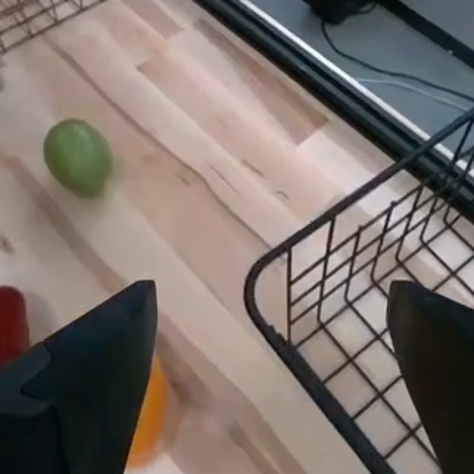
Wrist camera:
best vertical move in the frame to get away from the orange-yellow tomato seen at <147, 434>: up
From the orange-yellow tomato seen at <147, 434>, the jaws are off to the right as seen in the photo.
